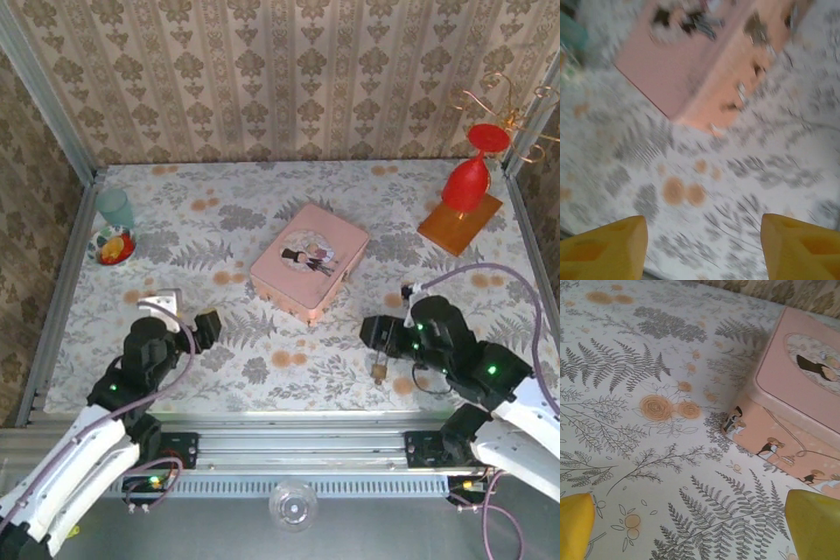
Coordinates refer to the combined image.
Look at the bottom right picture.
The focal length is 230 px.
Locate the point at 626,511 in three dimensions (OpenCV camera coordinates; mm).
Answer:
(-64, 80, 192)

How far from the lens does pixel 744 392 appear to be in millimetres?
239

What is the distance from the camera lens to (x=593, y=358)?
28.2cm

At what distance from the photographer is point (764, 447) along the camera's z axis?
26.4cm

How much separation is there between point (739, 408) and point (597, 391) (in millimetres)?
162

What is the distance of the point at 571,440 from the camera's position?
0.211 metres

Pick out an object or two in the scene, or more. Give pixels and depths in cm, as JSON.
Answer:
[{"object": "pink square box", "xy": [810, 390], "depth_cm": 24.3}]

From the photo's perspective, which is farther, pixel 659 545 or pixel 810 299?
pixel 810 299

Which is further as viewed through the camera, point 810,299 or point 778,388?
point 810,299

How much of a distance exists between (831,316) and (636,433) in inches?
28.54

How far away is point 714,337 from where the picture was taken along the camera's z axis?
0.407m

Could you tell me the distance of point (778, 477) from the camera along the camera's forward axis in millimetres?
271

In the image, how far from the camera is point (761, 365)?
241mm

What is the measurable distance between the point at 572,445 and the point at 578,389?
73 millimetres

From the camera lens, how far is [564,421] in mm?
220

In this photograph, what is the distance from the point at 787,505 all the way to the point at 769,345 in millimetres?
224

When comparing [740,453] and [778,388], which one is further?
[740,453]

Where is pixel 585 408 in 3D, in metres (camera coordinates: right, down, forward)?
(-0.123, -0.012, 0.236)
